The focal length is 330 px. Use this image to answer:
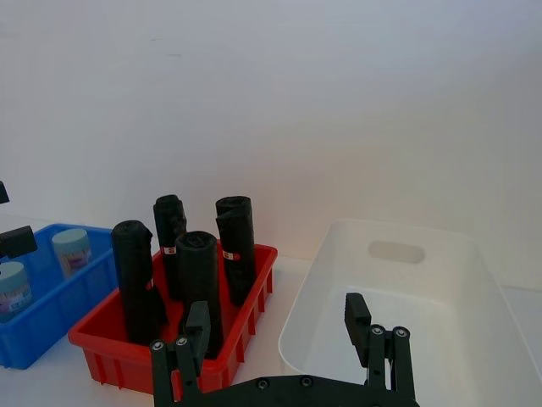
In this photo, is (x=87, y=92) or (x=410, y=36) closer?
(x=410, y=36)

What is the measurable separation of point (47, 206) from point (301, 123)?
61.6cm

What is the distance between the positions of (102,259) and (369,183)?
1.400 ft

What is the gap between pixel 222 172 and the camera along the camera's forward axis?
60.1 cm

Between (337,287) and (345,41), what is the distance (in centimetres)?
36.3

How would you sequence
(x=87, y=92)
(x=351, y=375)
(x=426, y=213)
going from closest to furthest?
(x=351, y=375)
(x=426, y=213)
(x=87, y=92)

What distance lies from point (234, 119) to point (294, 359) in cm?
38.0

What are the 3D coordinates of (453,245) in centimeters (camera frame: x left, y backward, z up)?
(-25.2, -45.4, -5.7)

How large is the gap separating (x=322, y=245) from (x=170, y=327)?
0.234 meters

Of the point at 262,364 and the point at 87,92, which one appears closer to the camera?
the point at 262,364

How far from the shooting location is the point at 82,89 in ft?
2.016

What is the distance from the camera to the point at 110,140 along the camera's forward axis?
0.639 metres

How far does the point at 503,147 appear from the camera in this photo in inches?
18.21

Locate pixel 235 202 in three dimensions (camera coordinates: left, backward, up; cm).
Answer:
(4.6, -44.5, 0.2)

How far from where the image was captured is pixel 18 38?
0.610 meters

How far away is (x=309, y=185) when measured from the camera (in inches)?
22.22

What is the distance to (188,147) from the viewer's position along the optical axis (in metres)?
0.601

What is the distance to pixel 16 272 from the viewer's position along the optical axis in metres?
0.452

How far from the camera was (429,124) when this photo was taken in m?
0.478

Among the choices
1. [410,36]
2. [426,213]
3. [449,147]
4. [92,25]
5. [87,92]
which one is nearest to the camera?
[410,36]

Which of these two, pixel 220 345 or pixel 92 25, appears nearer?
pixel 220 345

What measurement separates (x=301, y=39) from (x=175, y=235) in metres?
0.334

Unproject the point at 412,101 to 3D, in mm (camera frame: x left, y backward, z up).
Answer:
(-205, -474, 146)
